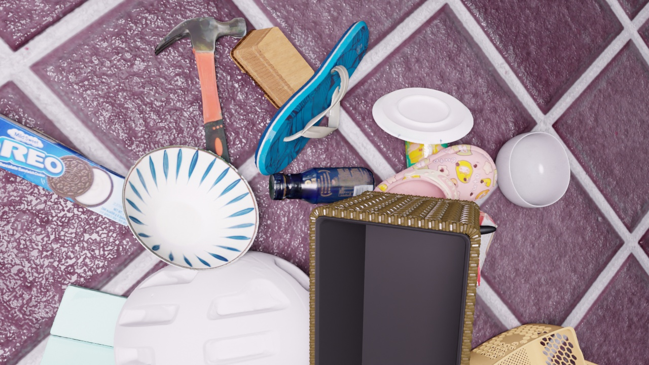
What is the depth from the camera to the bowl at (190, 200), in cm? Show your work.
Edge pixels: (122, 205), (257, 205)
Actual span parallel to the image plane ≈ 17.7 cm
Span in pixels = 257 - 122 = 135 px
Focal length ≈ 470 px
Depth = focal length × actual span / span in pixels = 470 × 17.7 / 135 = 61.6 cm
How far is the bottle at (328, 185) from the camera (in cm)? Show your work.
Edge pixels: (268, 186), (375, 184)
Actual span parallel to the image plane ≈ 16.3 cm
Span in pixels = √((375 - 268)² + (186 - 184)²) = 107 px
Depth = focal length × actual span / span in pixels = 470 × 16.3 / 107 = 71.6 cm
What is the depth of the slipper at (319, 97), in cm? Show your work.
Edge pixels: (369, 36), (257, 167)
Actual span parallel to the image plane ≈ 25.5 cm
Span in pixels = √((369 - 257)² + (167 - 36)²) = 172 px
Depth = focal length × actual span / span in pixels = 470 × 25.5 / 172 = 69.7 cm
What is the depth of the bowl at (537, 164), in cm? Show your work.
Edge pixels: (532, 132), (532, 207)
Actual span parallel to the image plane ≈ 13.4 cm
Span in pixels = 207 - 132 = 75 px
Depth = focal length × actual span / span in pixels = 470 × 13.4 / 75 = 84.0 cm
